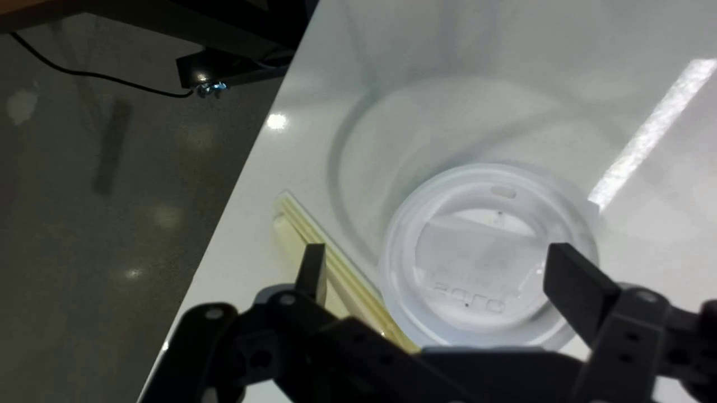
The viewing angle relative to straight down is 19°.
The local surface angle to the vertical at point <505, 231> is 89°.
